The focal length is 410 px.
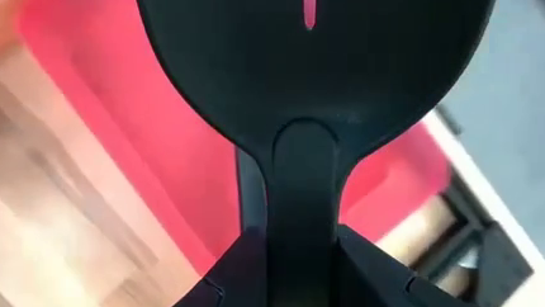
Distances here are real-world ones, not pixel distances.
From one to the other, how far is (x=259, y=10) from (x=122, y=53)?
251 millimetres

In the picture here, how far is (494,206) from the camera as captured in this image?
14.39 inches

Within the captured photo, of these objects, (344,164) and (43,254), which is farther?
(43,254)

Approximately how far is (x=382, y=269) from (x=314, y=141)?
0.099ft

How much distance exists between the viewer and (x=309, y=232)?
0.293ft

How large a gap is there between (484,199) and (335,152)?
32.4 centimetres

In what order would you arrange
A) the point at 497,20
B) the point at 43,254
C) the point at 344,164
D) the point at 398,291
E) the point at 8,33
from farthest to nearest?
the point at 497,20 → the point at 43,254 → the point at 8,33 → the point at 344,164 → the point at 398,291

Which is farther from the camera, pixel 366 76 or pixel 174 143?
pixel 174 143

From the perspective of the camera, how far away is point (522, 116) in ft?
4.584

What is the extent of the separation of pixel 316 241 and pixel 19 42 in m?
0.305

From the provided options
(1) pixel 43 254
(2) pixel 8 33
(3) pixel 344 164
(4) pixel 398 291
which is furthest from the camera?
(1) pixel 43 254

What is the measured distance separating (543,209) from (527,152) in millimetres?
203

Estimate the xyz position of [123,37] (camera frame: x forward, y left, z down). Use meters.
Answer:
(0.316, 0.113, -0.088)

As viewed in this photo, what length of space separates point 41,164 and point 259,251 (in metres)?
0.272

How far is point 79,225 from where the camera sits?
0.999ft

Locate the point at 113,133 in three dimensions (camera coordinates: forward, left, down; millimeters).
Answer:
(313, 121, -15)

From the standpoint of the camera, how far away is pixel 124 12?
0.314m

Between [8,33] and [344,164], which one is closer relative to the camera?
[344,164]

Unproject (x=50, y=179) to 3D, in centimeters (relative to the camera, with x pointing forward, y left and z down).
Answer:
(30.2, 16.5, 1.9)

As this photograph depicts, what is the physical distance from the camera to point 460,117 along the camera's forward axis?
1.342 meters

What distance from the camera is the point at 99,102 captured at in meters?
0.312

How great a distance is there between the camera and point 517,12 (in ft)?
4.632

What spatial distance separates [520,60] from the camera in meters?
1.404
